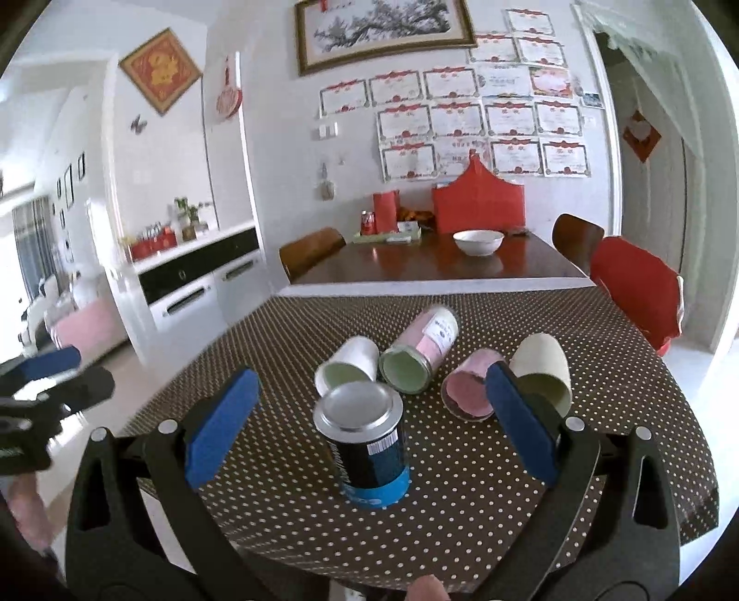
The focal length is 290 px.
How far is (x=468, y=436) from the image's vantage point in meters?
0.264

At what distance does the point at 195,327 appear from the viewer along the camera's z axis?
118.7 centimetres

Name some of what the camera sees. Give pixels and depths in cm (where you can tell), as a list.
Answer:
- white bowl (478, 242)
- bare wooden table (414, 268): 81.9 cm
- polka-dot cloth (287, 461): 25.8 cm
- red can (366, 223): 131.3 cm

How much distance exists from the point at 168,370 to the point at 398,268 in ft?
3.818

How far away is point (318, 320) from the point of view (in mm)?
584

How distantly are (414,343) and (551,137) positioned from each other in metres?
1.386

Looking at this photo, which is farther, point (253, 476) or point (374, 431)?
point (253, 476)

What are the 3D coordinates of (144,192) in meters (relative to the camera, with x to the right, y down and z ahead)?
(-1.257, -0.517, 1.139)

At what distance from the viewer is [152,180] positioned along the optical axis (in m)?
1.183

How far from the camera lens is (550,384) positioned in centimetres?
26.3

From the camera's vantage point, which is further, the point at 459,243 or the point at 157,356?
the point at 157,356

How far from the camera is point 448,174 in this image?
4.283 feet

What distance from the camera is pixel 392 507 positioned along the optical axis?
197 mm

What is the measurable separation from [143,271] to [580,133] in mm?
2155

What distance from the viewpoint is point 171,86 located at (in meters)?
1.127

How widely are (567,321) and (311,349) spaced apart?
0.464 m

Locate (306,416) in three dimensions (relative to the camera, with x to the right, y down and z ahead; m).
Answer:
(-0.082, 0.165, 0.327)

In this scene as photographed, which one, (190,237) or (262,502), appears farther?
(190,237)
